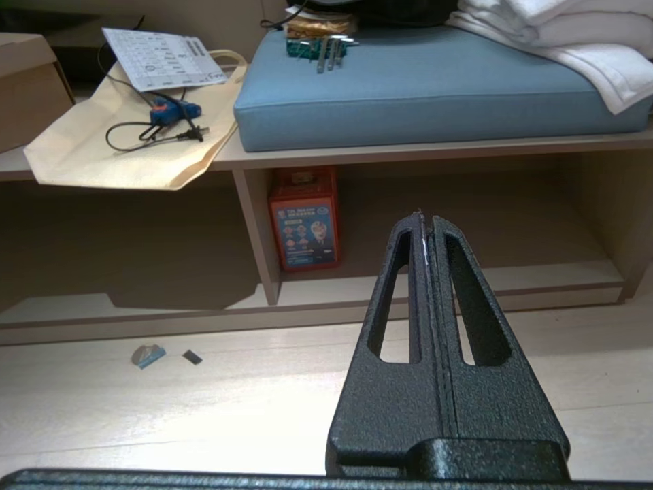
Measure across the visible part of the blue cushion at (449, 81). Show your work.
Actual size ≈ 56.8 cm
Edges: (240, 92), (581, 75)
Size in pixels = sqrt((581 - 240)^2 + (92 - 75)^2) = 341 px
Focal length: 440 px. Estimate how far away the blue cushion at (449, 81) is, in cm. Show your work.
Distance from the camera = focal length * actual size / size in pixels = 440 * 56.8 / 341 = 73.3 cm
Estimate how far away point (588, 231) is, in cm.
111.7
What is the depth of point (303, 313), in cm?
95.9
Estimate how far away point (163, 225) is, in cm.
114.2
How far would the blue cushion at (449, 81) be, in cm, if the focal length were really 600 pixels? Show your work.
Distance from the camera = focal length * actual size / size in pixels = 600 * 56.8 / 341 = 99.9 cm
